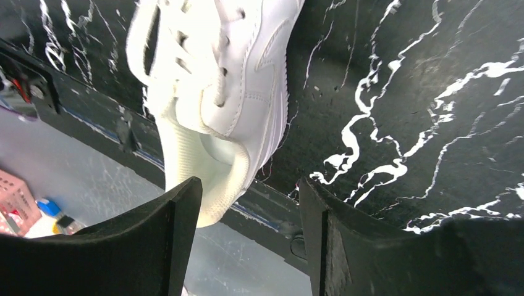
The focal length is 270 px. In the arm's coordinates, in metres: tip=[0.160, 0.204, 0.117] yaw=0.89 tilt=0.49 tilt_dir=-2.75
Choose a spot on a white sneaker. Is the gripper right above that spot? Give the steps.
White sneaker: at (215, 81)
Spot straight below the gripper: (304, 103)
Gap right in the picture ≈ -0.024 m
Gap up in the picture ≈ 0.049 m
Picture right, in the arm's axes = (cos(yaw), sin(yaw)) = (cos(0.89), sin(0.89)) = (0.629, 0.777)
Picture up, in the arm's axes = (-sin(yaw), cos(yaw)) = (-0.777, 0.629)
Move = gap right · picture right + gap up · picture up = -0.024 · (0.629, 0.777) + 0.049 · (-0.777, 0.629) = (-0.053, 0.012) m
New position = tip + move = (0.160, 0.204) + (-0.053, 0.012) = (0.107, 0.216) m
Distance to move = √((-0.053)² + 0.012²) = 0.054 m
Lined up (within 0.02 m)? 0.054 ≥ 0.02, so no
